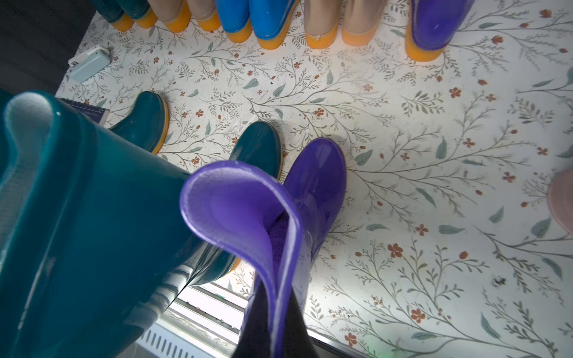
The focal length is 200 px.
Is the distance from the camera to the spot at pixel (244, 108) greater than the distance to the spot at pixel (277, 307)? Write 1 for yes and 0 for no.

1

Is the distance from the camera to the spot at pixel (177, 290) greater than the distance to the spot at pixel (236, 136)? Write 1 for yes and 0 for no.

0

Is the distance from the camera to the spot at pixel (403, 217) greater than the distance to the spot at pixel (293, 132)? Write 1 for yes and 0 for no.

0

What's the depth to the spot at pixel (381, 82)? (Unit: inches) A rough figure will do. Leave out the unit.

14

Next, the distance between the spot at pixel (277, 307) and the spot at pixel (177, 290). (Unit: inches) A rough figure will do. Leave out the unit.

7

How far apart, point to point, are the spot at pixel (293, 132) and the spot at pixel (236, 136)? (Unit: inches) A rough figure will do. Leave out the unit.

4

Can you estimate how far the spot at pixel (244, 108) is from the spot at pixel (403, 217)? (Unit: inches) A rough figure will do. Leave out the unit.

13

